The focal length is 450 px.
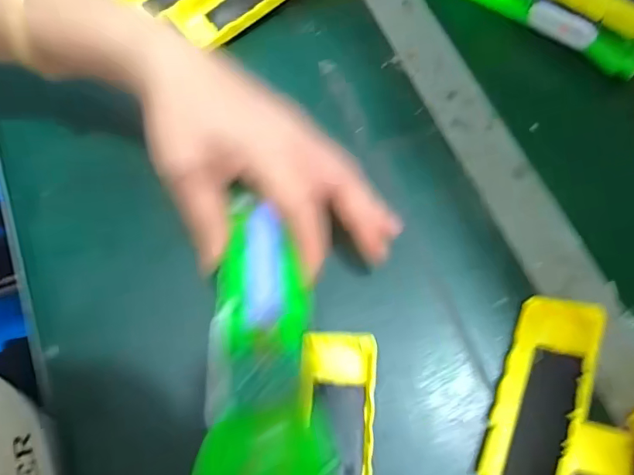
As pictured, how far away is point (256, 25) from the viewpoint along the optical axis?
0.364 meters

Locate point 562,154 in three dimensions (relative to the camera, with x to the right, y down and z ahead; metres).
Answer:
(0.250, -0.085, 0.445)

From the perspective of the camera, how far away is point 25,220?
318 mm

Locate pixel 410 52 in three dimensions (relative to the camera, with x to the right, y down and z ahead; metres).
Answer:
(0.072, -0.141, 0.342)

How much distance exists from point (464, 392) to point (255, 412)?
13.0 centimetres

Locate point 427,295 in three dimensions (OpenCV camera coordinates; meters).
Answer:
(0.072, 0.037, 0.287)

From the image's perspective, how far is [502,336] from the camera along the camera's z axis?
0.267m

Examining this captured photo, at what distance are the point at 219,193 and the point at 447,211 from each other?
0.497 ft

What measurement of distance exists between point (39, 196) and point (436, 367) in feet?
0.941

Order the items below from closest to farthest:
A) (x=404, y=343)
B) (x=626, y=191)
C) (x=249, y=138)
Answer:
(x=249, y=138) → (x=404, y=343) → (x=626, y=191)

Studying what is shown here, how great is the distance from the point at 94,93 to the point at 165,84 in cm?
14.9

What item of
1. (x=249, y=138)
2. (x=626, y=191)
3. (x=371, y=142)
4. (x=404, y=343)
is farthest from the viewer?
(x=626, y=191)

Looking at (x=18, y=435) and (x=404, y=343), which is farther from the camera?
(x=404, y=343)

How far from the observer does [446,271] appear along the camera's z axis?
0.946 ft

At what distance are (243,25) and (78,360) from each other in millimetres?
264

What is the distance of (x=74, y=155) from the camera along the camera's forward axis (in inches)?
13.31

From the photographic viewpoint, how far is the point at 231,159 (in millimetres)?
226

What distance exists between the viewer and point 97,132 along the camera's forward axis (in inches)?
13.59

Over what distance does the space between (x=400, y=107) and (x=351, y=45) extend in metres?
0.066

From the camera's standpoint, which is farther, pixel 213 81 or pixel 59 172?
pixel 59 172

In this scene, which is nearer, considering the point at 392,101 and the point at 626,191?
the point at 392,101

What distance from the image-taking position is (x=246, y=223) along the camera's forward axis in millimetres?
248

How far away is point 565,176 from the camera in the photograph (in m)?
0.451
